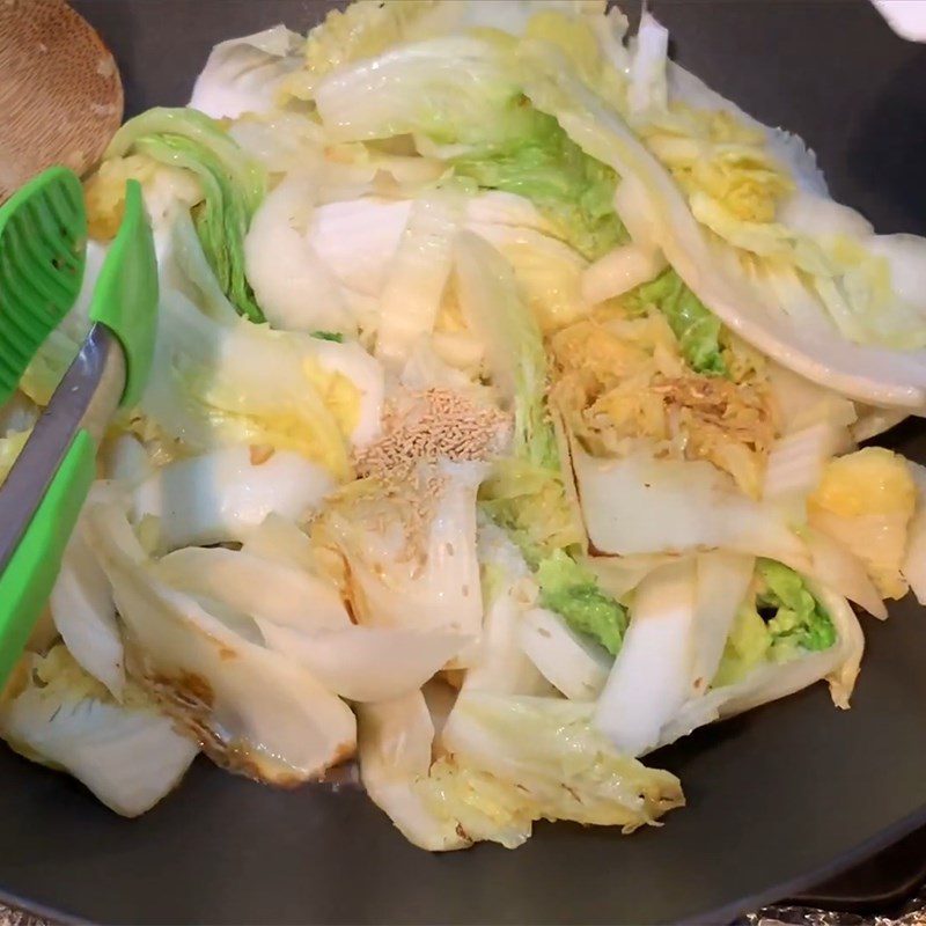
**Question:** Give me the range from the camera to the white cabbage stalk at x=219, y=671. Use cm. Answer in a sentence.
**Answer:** The depth of the white cabbage stalk at x=219, y=671 is 42.5cm.

